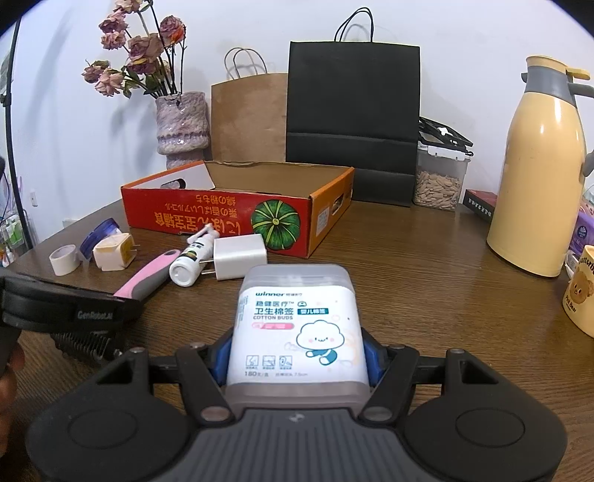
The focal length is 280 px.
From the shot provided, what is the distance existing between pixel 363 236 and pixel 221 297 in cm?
20.6

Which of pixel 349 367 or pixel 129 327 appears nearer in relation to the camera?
pixel 349 367

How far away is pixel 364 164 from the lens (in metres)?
0.47

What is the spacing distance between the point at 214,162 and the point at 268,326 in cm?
51.2

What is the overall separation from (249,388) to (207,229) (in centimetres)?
24.6

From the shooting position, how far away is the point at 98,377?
61 millimetres

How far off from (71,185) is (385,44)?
1236 millimetres

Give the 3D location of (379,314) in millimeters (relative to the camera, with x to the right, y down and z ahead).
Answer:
(67, 38, 219)

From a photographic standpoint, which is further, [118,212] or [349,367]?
[118,212]

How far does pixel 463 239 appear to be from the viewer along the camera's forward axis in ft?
1.19

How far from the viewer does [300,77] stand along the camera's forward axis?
1.402 ft

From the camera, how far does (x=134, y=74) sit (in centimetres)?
47.1

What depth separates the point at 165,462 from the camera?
0.122 ft

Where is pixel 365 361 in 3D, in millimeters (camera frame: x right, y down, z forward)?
(26, 37, 102)

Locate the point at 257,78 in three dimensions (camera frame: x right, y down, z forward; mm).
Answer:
(-87, -407, 485)

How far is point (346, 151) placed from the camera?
472mm

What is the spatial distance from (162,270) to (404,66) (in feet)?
1.63

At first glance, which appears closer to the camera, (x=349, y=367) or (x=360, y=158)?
(x=349, y=367)

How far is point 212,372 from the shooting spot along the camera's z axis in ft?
0.30

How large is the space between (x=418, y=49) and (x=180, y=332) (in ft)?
1.81

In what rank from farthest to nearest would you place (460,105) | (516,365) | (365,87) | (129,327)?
1. (460,105)
2. (365,87)
3. (129,327)
4. (516,365)

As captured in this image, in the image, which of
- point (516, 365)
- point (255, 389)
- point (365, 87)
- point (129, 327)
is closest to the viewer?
point (255, 389)

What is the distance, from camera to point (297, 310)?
0.12 meters
